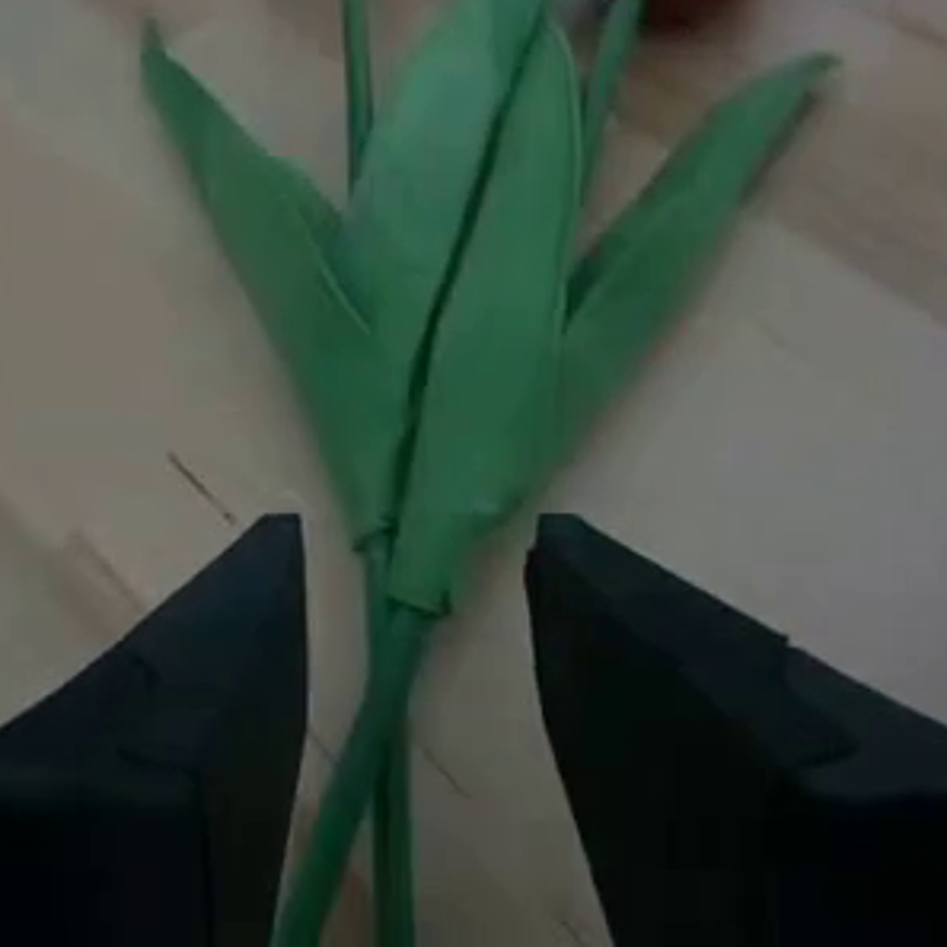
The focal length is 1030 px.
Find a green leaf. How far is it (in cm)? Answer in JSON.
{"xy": [648, 259], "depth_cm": 14.8}
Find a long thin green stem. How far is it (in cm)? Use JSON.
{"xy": [626, 7], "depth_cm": 16.5}
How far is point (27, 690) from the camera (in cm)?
13.1
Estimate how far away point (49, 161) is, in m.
0.178
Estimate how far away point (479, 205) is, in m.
0.145
